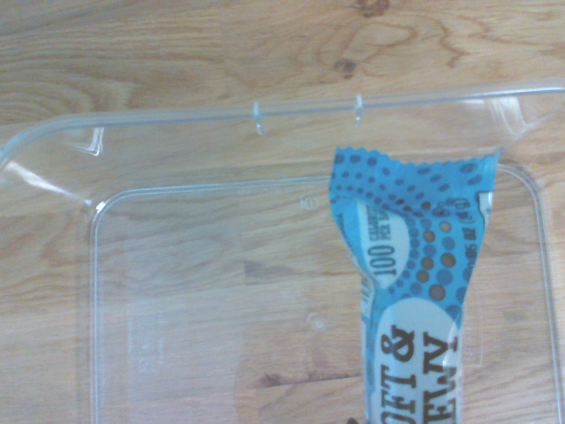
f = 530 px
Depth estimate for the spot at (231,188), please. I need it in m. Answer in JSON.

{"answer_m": 0.284}

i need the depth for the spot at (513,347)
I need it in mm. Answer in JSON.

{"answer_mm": 270}

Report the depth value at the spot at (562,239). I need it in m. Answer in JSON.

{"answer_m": 0.276}

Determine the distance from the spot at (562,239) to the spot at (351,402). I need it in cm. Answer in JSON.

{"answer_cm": 13.5}

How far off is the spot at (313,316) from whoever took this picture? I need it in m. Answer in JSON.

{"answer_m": 0.273}

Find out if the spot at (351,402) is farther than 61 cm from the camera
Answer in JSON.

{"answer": false}

